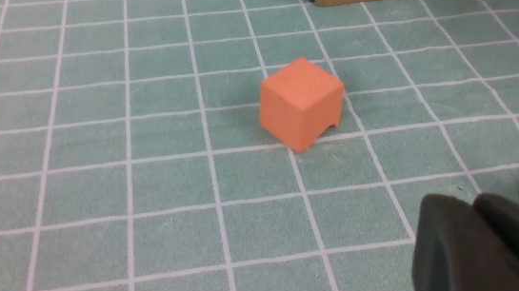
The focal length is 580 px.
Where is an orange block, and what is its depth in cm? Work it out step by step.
Pixel: (301, 97)
Endpoints: (276, 136), (323, 71)
Apparent size = sqrt((323 - 276)^2 + (136 - 71)^2) = 80 px
Physical size: about 4.8 cm
Distance from the camera = focal length * physical size / apparent size = 580 * 4.8 / 80 = 34.8 cm
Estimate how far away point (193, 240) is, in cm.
30.1
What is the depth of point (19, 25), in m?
0.462
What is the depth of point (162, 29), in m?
0.453
